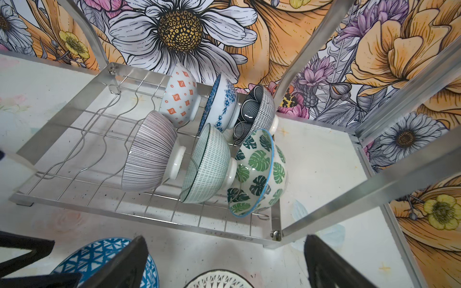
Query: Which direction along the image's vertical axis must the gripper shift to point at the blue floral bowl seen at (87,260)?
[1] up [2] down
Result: 2
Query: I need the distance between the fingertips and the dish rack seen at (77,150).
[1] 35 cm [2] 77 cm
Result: 1
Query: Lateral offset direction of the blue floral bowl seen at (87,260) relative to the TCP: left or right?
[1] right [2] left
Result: 2
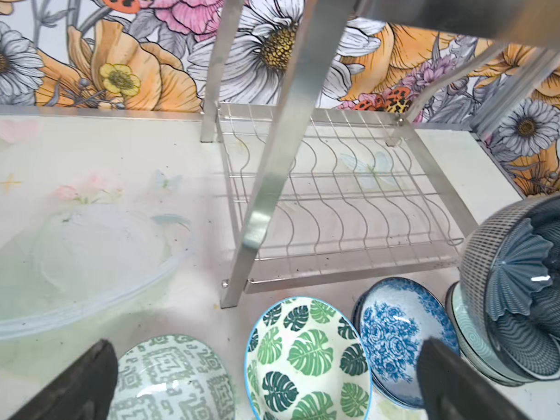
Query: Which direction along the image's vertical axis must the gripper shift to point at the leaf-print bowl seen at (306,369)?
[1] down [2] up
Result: 1
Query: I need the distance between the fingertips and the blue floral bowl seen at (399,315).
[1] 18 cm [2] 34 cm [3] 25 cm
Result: 2
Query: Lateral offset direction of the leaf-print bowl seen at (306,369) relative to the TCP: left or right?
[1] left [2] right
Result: 2
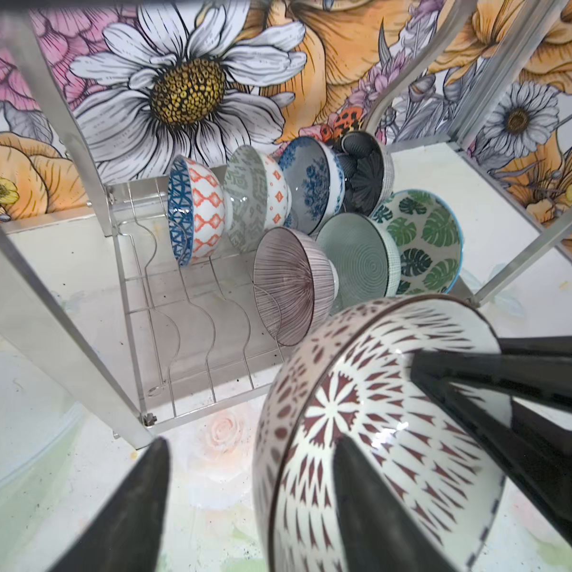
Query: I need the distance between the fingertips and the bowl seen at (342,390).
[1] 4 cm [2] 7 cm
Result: 2
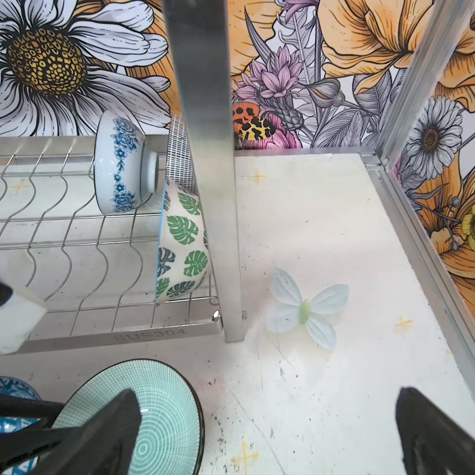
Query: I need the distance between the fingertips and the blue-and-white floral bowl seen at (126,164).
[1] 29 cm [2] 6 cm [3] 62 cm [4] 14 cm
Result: 1
